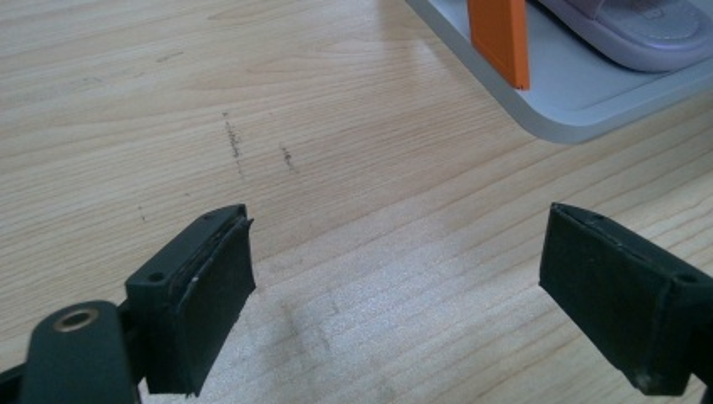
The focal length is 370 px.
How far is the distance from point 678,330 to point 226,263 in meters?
0.086

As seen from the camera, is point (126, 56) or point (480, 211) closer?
point (480, 211)

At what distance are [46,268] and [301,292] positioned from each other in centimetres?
9.8

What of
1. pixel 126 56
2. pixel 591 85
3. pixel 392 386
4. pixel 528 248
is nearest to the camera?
pixel 392 386

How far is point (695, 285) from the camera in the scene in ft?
0.197

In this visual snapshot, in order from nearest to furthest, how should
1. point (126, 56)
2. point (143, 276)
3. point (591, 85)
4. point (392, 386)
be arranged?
1. point (143, 276)
2. point (392, 386)
3. point (591, 85)
4. point (126, 56)

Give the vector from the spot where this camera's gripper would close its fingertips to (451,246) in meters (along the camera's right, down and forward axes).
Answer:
(0.027, 0.010, 0.028)

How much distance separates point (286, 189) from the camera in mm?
155

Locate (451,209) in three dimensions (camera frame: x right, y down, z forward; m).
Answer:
(0.039, 0.003, 0.150)

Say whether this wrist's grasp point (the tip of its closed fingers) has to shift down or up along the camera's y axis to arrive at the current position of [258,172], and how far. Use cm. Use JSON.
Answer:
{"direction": "up", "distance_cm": 2.0}

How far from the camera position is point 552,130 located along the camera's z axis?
0.532 feet

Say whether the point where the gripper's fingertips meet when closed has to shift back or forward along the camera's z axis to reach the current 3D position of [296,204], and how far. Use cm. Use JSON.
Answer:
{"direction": "forward", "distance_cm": 3.8}

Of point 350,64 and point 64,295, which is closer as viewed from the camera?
point 64,295

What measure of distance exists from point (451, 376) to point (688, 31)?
0.192 meters

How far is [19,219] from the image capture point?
148 mm

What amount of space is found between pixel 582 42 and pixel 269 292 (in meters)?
0.199

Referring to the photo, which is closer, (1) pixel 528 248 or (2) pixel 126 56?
(1) pixel 528 248

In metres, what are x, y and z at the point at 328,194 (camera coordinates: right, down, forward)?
(-0.012, -0.003, 0.154)

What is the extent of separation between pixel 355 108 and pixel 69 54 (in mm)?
162

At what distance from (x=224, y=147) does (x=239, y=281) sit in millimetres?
96

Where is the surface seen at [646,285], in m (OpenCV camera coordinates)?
(0.053, 0.015, 0.066)

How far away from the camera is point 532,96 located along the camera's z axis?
0.166m

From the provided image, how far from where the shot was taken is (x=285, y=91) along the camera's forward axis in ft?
0.604

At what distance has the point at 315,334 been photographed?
125 mm

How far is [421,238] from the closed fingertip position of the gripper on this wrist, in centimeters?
3.5

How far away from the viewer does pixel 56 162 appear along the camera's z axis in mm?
162

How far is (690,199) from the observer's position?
0.152 metres
